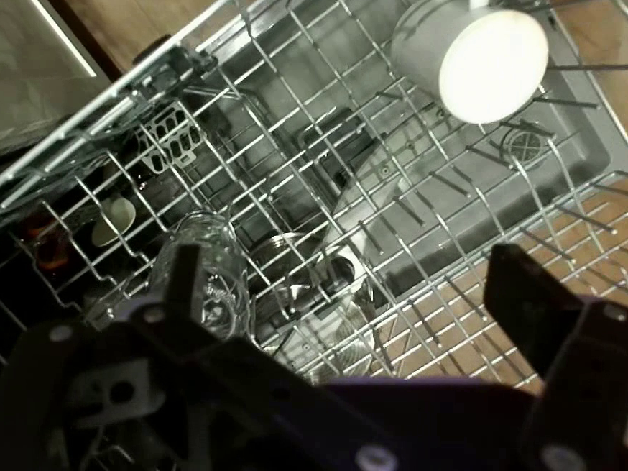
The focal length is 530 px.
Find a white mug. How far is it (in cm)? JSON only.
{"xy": [471, 45], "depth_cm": 36.7}
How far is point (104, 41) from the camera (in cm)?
105.6
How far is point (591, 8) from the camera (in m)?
1.02
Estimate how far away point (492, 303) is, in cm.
15.8
